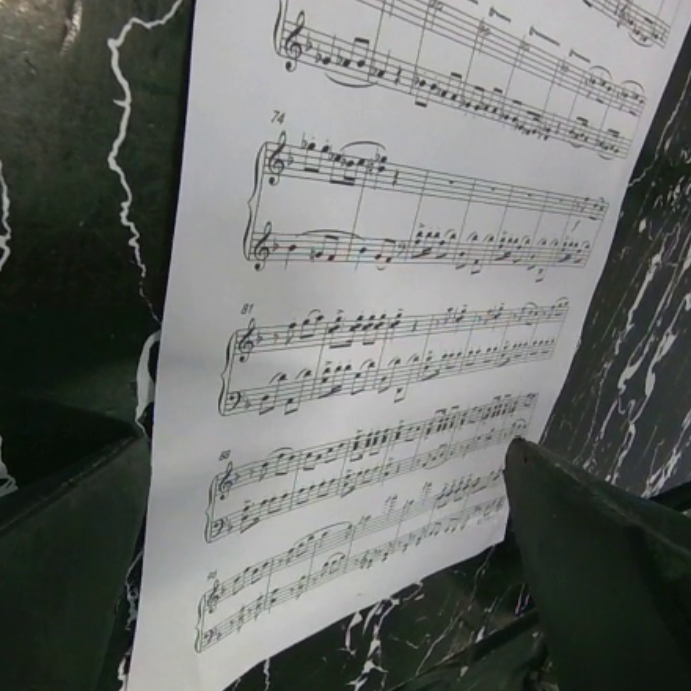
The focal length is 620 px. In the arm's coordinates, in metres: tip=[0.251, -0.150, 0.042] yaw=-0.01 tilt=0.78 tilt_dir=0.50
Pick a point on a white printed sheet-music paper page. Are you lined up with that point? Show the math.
White printed sheet-music paper page: at (409, 164)
Spot straight below the gripper: (252, 400)
Offset right in the image ≈ 0.055 m
Offset up in the image ≈ 0.057 m
Image right, in the arm's axes = (cos(yaw), sin(yaw)) = (cos(-0.01), sin(-0.01)) = (1.000, -0.010)
Image up, in the arm's axes = (-sin(yaw), cos(yaw)) = (0.010, 1.000)
Move = offset right × image right + offset up × image up = 0.055 × (1.000, -0.010) + 0.057 × (0.010, 1.000) = (0.056, 0.056) m
New position = tip + move = (0.251, -0.150) + (0.056, 0.056) = (0.307, -0.094) m
Length of the move = √(0.056² + 0.056²) = 0.079 m
Lined up (within 0.02 m)? 0.079 ≥ 0.02, so no
